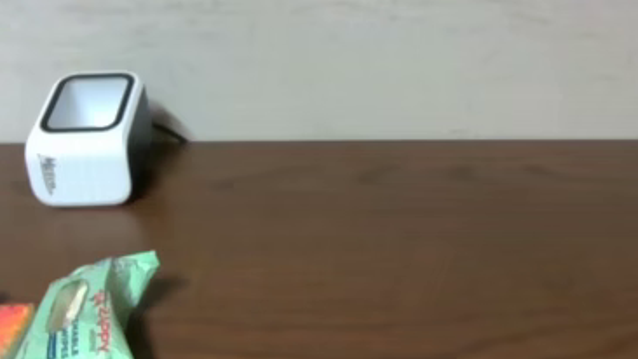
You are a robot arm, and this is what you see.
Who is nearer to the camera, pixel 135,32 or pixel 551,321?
pixel 551,321

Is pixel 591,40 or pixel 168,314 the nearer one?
pixel 168,314

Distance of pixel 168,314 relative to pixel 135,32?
32.3 cm

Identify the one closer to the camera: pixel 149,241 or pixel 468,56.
pixel 149,241

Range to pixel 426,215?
46.2 cm

